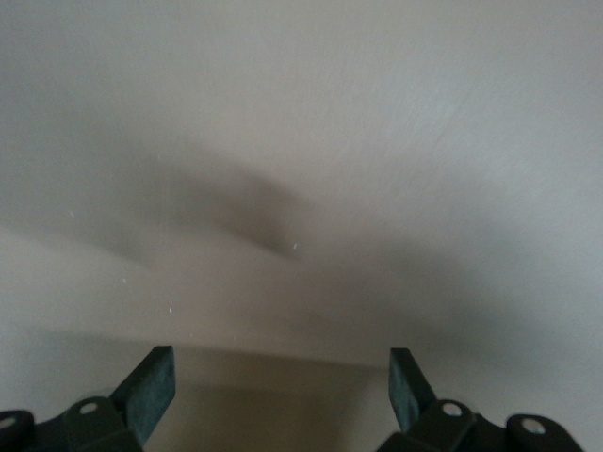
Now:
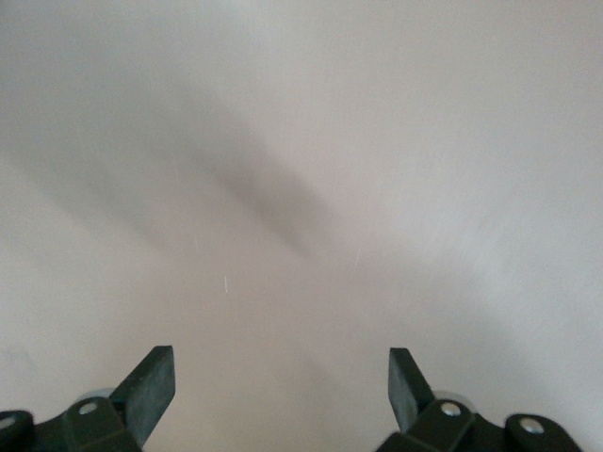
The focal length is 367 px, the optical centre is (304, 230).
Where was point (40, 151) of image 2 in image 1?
out of view
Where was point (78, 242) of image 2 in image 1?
[4, 318]
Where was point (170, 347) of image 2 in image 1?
on the gripper
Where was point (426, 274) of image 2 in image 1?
[370, 251]
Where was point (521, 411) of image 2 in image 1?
[496, 347]
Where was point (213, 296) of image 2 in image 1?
[164, 329]
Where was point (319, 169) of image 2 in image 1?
[225, 177]
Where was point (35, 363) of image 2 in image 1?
hidden
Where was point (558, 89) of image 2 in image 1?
[456, 22]
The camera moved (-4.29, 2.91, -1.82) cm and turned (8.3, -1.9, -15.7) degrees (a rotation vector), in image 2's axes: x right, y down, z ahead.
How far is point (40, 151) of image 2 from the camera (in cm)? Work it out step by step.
Same point in image 1: out of view, so can't triangulate
Depth by eye ≈ 24.1 cm
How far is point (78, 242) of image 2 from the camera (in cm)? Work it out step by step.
Same point in image 1: (4, 318)
Lens distortion: small
Without the rotation = (4, 318) rotated by (-8.3, 1.9, 15.7) degrees = (-4, 288)
Parallax in x = -4 − 78 = -82 px
Pixels from centre = -4 − 304 = -308 px
Depth = (focal length × move right − pixels from centre × move ahead) / parallax = (367 × (-4.29) − (-308) × (-1.82)) / (-82) = (-1574.43 − 560.56) / (-82) = -2134.99 / (-82) = 26.0 cm
